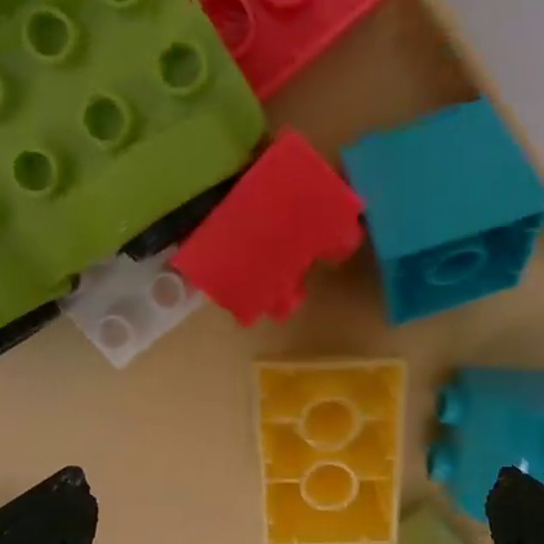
If the picture were rotated 270 degrees clockwise, would the teal block at [539, 438] appear below or above the loose yellow block at [329, 447]?
Above

With respect to the teal block at [539, 438], does a rightward slide of the gripper in the camera image move it away from it or toward it?
Toward it

